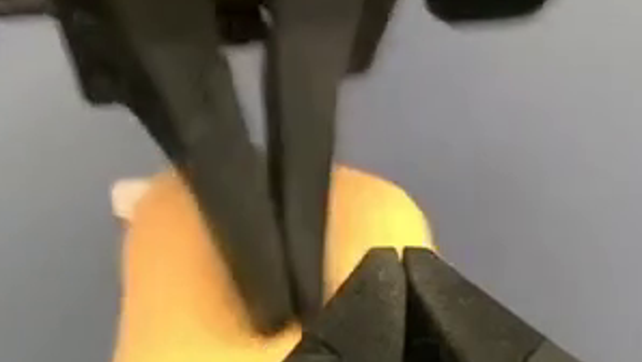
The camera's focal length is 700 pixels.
The spot at (464, 98) is at a depth of 25.9 cm.
The estimated depth of the spot at (619, 72) from the camera is 26.4 cm.
Seen from the camera, of the spot at (158, 283) and the spot at (72, 315) the further one is the spot at (72, 315).
Given the spot at (285, 203) and the spot at (442, 179), the farther one from the lens is the spot at (442, 179).
By my estimate, the spot at (487, 52) is 28.2 cm from the camera.
The direct distance between the spot at (442, 179) and the spot at (72, 315) works out to 11.8 cm.
